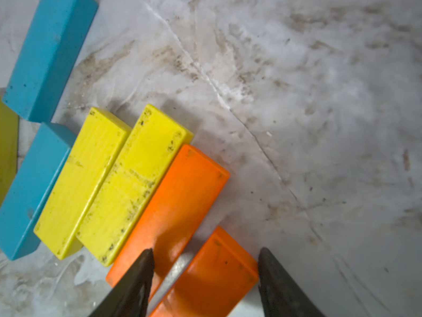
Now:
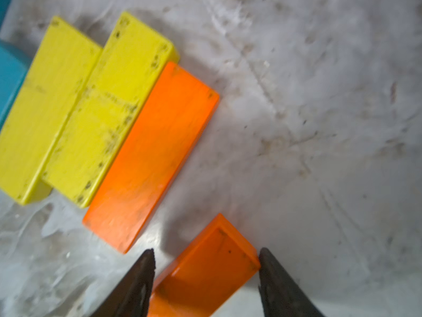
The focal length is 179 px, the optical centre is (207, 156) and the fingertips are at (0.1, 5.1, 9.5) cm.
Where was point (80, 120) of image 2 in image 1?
[108, 191]
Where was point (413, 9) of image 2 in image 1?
[418, 78]
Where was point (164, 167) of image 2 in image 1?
[177, 236]
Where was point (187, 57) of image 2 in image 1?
[197, 130]
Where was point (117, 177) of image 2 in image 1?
[136, 242]
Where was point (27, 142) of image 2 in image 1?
[66, 206]
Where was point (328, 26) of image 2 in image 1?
[327, 98]
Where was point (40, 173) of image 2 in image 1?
[75, 232]
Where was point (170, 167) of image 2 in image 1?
[182, 237]
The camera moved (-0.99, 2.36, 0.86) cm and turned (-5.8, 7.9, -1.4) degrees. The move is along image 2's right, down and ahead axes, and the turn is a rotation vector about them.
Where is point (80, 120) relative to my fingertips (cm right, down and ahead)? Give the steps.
In image 1: (108, 191)
Lens distortion: small, but non-square pixels can throw off triangulation
Depth by eye ≈ 9.2 cm
Right of the camera = (x - centre x) × depth / focal length = (80 - 207) × 9.2 / 179 = -6.5 cm
Down from the camera = (y - centre y) × depth / focal length = (120 - 156) × 9.2 / 179 = -1.9 cm
Offset = (right, down, depth) - fingertips = (-6.5, -1.9, 9.2) - (0.1, 5.1, 9.5) = (-6.6, -7.0, -0.3) cm
Between the fingers? no
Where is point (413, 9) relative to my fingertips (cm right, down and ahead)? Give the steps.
In image 1: (418, 78)
Lens distortion: small
With the camera's turn undone = (418, 78) rotated by (5.8, -7.9, 1.4) degrees = (376, 73)
Parallax in y = 73 - 9 = 64 px
Pixels from centre = 73 - 156 = -83 px
Depth = (focal length × move down - pixels from centre × move ahead) / parallax = (179 × 2.36 - (-83) × 0.86) / 64 = (422.44 - (-71.38)) / 64 = 493.82 / 64 = 7.7 cm
Right of the camera ≈ 8.9 cm
Down from the camera ≈ -5.9 cm
Offset = (right, down, depth) - fingertips = (8.9, -5.9, 7.7) - (0.1, 5.1, 9.5) = (8.8, -11.0, -1.8) cm
Between the fingers? no
